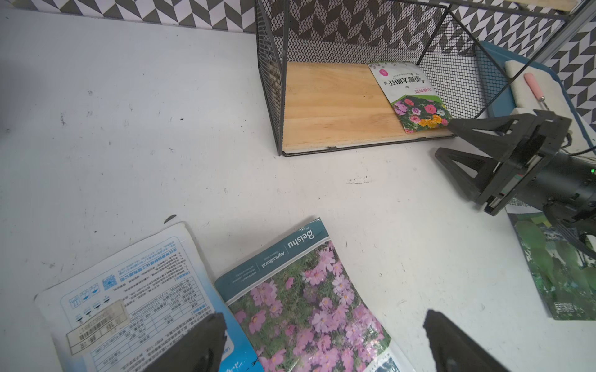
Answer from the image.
nearer to lens (the spot at (397, 106) / the spot at (472, 126)) = spot at (472, 126)
more remote of the spot at (137, 54) and the spot at (535, 128) = spot at (137, 54)
farther one between the spot at (369, 195) and the spot at (106, 261) = spot at (369, 195)
depth to the spot at (295, 186) (cm) = 24.3
measured distance the spot at (106, 261) to the spot at (472, 126) (cm) = 40.3
